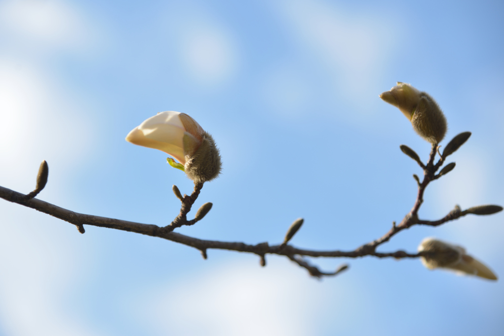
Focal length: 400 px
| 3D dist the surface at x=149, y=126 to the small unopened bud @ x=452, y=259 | 0.154 m. |
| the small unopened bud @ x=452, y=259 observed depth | 0.192 m. |
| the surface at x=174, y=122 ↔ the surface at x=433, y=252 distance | 0.141 m. |
